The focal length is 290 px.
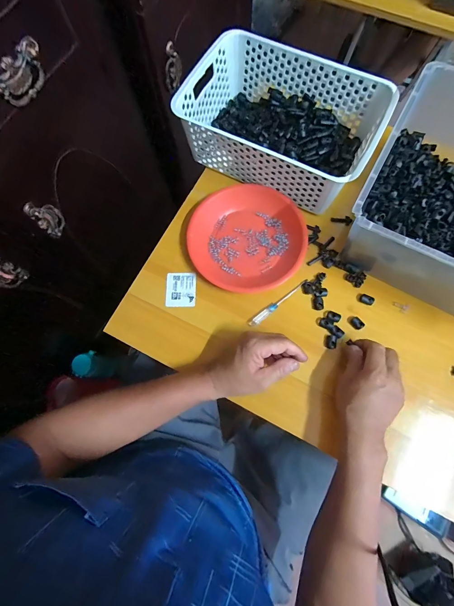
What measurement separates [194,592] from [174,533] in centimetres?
5.1

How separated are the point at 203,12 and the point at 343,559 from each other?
33.67 inches

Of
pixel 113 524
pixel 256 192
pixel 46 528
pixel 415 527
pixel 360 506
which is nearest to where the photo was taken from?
pixel 46 528

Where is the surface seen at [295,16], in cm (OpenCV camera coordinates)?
(31.0, -129.9, 132.1)

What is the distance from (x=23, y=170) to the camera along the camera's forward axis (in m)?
0.419

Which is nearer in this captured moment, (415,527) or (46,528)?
(46,528)

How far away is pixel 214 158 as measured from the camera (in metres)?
0.514

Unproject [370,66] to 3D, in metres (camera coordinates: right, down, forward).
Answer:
(0.505, -0.833, 1.023)

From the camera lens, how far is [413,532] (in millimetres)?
605

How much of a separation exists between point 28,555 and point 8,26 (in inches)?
19.35

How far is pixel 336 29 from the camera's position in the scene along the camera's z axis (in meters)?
1.342

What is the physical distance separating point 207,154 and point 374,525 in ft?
1.929

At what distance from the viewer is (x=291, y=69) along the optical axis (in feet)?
1.645

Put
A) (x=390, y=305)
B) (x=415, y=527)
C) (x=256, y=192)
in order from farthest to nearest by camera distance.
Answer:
(x=415, y=527) > (x=256, y=192) > (x=390, y=305)

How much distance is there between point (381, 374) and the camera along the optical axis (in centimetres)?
37.2

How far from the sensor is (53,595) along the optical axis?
186mm

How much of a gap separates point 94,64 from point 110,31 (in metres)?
0.054

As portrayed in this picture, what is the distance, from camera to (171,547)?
0.269 metres

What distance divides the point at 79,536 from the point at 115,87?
0.647m

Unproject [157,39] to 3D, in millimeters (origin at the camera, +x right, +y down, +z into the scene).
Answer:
(-113, -427, 471)

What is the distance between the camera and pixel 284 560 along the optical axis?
44.0cm

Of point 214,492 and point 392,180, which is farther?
point 392,180

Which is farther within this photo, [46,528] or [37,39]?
[37,39]
